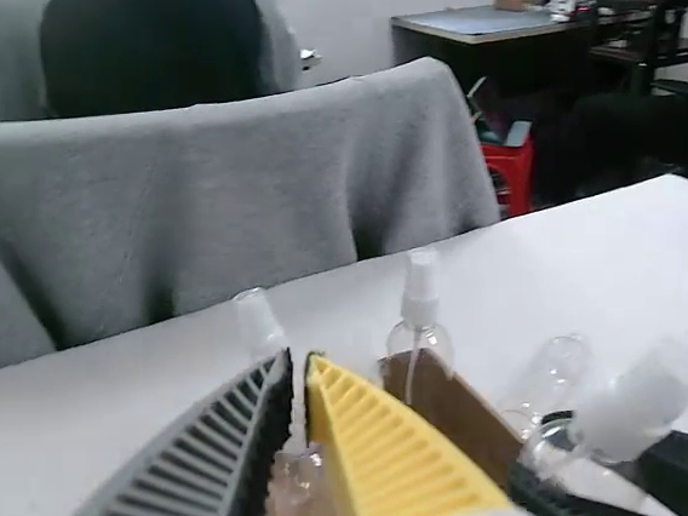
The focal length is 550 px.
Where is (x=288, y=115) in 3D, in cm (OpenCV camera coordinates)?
(-5.3, -13.8, 52.6)

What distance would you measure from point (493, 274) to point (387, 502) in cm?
52.7

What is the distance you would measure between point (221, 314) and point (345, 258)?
164 mm

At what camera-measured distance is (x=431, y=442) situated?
0.312 ft

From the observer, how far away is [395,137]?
596 millimetres

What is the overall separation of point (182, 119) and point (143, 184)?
70mm

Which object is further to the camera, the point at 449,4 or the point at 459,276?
the point at 449,4

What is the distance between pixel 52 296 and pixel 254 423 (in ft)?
1.70

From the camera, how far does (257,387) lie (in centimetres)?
11.4

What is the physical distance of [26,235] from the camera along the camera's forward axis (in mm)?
491

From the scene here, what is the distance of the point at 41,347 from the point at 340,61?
207.7 centimetres

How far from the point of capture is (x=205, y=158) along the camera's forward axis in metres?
0.51

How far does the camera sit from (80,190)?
0.48 m

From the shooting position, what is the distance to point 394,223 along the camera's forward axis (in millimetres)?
668

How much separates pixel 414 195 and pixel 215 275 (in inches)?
9.83

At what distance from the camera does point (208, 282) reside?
58.2 centimetres

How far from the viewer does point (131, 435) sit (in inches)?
17.85

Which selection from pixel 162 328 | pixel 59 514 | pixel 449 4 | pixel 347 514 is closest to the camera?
pixel 347 514

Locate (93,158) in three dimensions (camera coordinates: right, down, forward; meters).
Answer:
(-0.217, -0.087, 0.473)

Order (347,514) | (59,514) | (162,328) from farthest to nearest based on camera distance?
(162,328) → (59,514) → (347,514)

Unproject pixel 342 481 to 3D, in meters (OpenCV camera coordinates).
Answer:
(0.000, 0.038, 0.094)

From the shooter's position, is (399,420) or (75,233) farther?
(75,233)

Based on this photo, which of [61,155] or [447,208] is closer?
[61,155]
